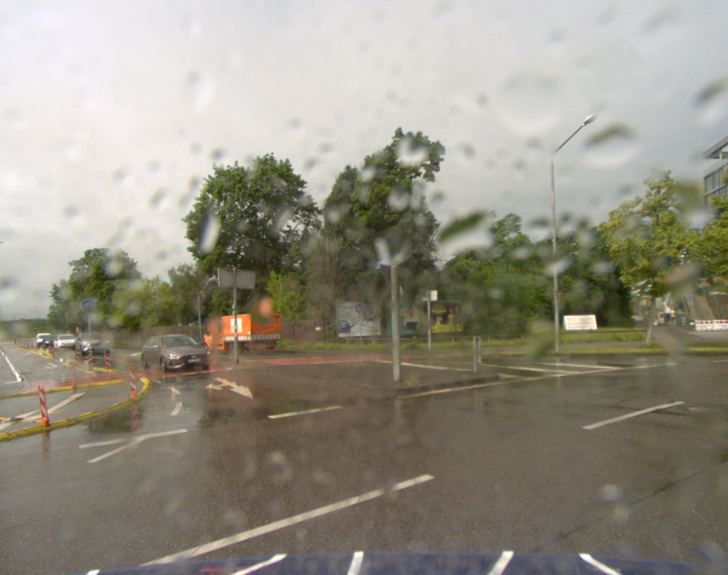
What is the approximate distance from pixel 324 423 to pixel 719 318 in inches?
2118

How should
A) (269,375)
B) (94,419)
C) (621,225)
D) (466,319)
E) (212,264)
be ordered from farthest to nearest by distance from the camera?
(212,264) > (466,319) > (621,225) > (269,375) > (94,419)

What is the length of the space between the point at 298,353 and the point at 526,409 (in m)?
22.1

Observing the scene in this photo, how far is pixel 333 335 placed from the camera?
31.1 metres

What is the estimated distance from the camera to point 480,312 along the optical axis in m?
38.9

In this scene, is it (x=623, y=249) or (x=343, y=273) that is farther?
(x=343, y=273)

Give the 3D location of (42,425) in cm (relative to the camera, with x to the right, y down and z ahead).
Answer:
(-562, 241, 744)

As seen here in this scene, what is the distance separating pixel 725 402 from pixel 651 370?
52.9ft

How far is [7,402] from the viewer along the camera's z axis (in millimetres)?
11739

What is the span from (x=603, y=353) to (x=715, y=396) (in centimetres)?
1443

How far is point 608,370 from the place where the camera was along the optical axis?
46.9 feet

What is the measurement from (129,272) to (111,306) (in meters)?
5.28

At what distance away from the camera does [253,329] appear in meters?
25.9

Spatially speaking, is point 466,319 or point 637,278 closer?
point 637,278

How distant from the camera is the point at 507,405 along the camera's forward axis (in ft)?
28.9

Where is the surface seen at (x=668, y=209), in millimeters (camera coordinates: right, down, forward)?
(14950, -3714, 22392)

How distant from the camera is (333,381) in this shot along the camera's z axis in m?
12.2

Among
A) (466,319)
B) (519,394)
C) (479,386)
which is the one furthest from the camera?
(466,319)

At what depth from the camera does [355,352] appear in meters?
26.2

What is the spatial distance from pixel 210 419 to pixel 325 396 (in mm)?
3028

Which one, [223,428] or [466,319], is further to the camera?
[466,319]

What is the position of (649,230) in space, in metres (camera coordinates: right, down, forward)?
(13.87, -2.70, 22.08)

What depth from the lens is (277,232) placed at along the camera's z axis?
4873 cm
